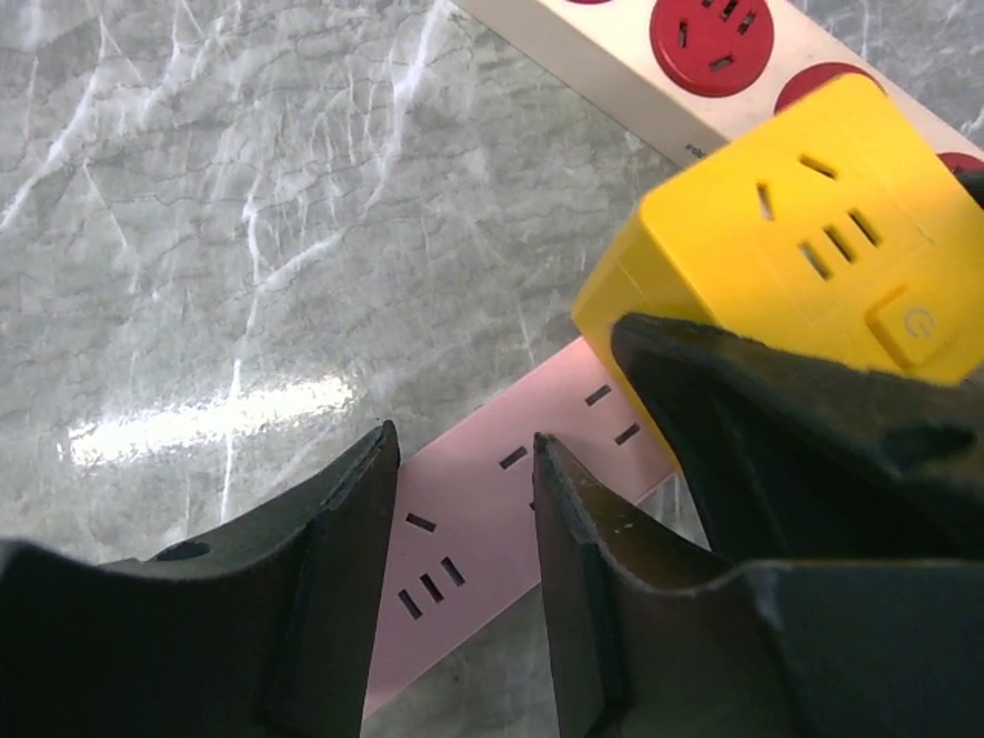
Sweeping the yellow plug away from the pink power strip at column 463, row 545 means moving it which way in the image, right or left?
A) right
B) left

A)

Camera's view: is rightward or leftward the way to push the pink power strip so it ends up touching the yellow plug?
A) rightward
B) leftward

A)

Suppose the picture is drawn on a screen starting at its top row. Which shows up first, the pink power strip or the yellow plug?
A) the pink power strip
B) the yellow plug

B)

